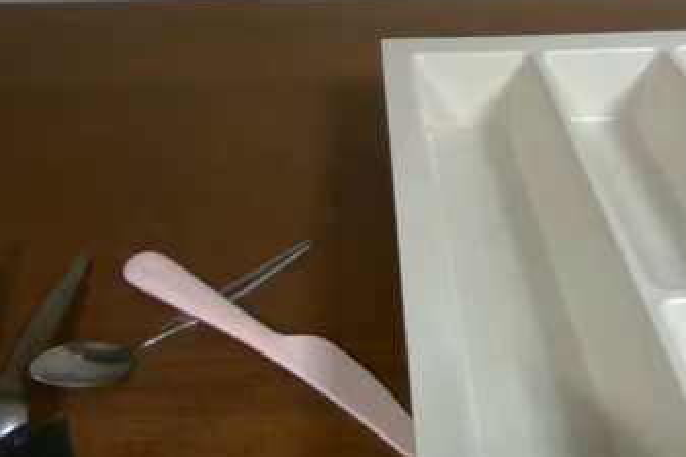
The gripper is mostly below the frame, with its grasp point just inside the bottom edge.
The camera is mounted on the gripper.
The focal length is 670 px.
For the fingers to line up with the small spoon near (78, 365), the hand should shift 5.2 in left.
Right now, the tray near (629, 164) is 13.5 in from the gripper tips.
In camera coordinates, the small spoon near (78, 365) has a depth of 11.0 in.
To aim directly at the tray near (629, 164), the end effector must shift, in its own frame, down.
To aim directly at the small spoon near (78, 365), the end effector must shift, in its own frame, down.
